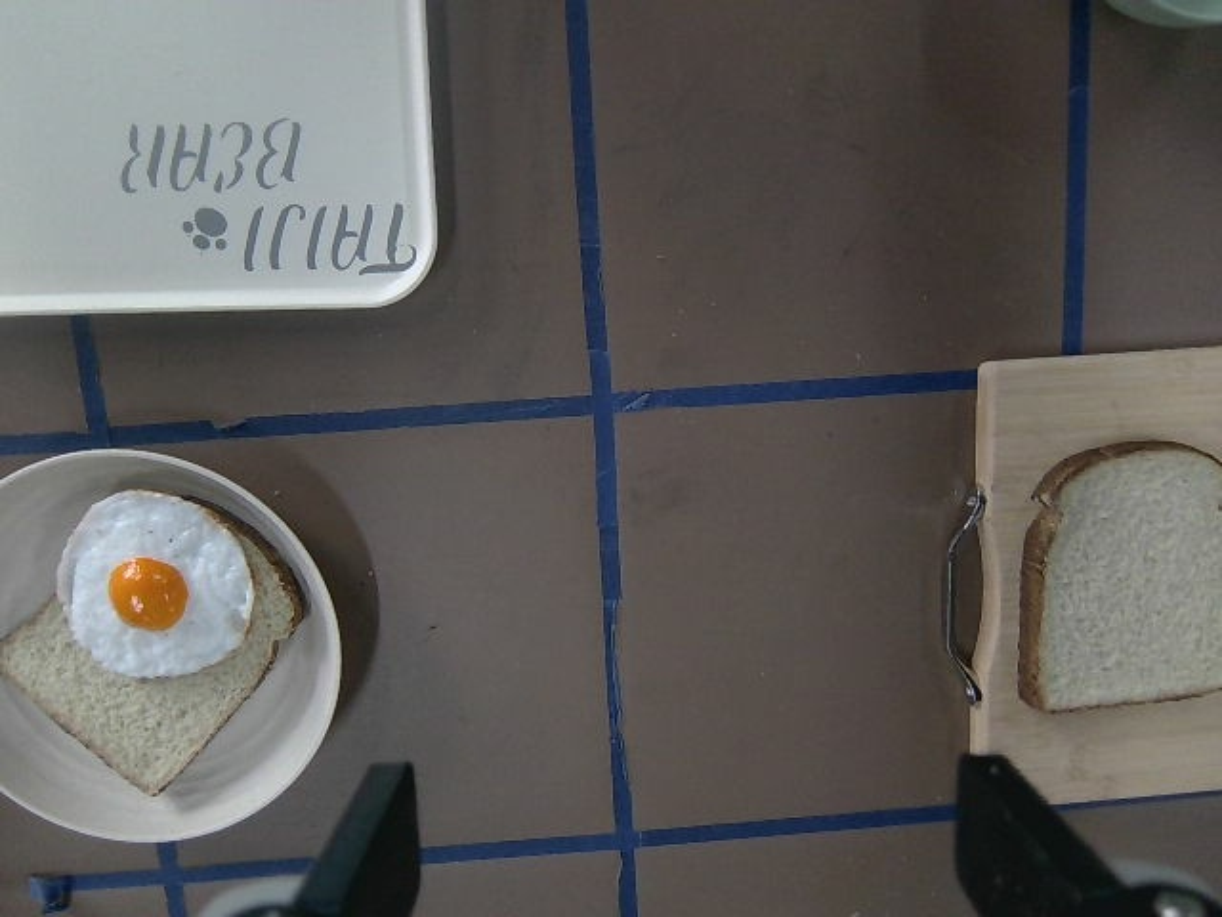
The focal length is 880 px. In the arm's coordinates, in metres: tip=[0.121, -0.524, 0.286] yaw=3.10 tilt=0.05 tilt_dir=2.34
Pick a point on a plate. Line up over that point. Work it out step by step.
Plate: at (264, 746)
Where the gripper would land: (619, 501)
Error right in the picture ≈ -0.184 m
Error up in the picture ≈ -0.122 m
Picture right, in the arm's axes = (cos(yaw), sin(yaw)) = (cos(3.10), sin(3.10)) = (-0.999, 0.042)
Picture up, in the arm's axes = (-sin(yaw), cos(yaw)) = (-0.042, -0.999)
Move = error right × picture right + error up × picture up = -0.184 × (-0.999, 0.042) + (-0.122) × (-0.042, -0.999) = (0.189, 0.114) m
New position = tip + move = (0.121, -0.524) + (0.189, 0.114) = (0.310, -0.410) m
Distance to move = √(0.189² + 0.114²) = 0.221 m
Lined up to begin with (within 0.02 m)? 0.221 ≥ 0.02, so no
